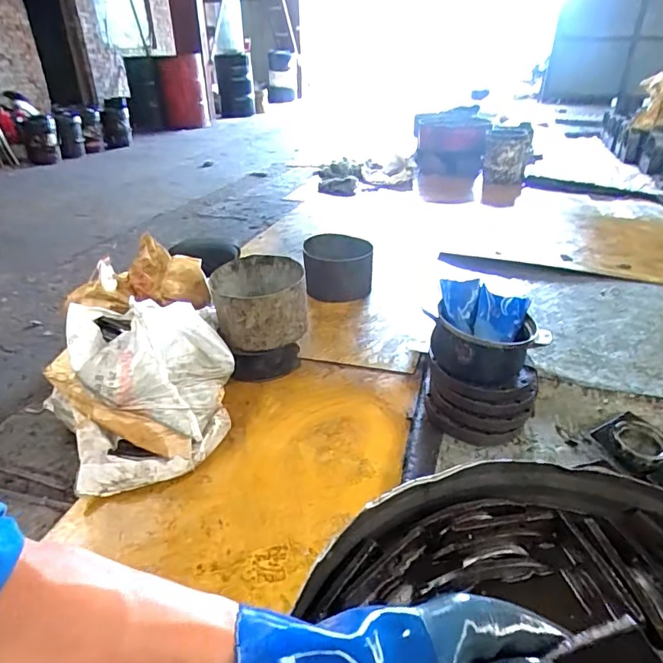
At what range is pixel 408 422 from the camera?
1.300 meters

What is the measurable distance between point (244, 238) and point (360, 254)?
1014mm

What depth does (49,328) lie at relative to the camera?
171.1 cm

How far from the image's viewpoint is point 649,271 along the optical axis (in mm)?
1985

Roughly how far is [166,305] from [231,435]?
410mm

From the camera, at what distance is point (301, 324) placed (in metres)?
1.484

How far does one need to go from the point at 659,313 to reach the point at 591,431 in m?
0.754

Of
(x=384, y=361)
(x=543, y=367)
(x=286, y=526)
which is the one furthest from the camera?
(x=384, y=361)

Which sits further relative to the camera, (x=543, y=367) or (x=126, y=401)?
(x=543, y=367)

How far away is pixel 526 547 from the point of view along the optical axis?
57.4cm

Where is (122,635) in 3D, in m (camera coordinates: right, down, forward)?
(-0.124, 0.181, 0.289)

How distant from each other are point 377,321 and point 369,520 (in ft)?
4.030

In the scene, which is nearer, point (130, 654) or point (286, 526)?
point (130, 654)

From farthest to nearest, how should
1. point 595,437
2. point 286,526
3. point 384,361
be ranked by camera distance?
point 384,361 → point 595,437 → point 286,526

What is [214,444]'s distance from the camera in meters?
1.230

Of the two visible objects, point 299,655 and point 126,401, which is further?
point 126,401

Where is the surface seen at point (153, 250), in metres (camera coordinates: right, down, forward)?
(-0.505, -0.230, 1.376)

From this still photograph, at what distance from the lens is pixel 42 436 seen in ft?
4.222

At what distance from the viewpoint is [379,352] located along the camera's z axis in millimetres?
1576

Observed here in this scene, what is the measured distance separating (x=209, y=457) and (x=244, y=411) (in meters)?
0.193

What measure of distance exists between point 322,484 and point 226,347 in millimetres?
514

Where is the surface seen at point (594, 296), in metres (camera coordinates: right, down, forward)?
(0.984, -0.130, 1.818)

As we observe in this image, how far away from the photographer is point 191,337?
135.1cm
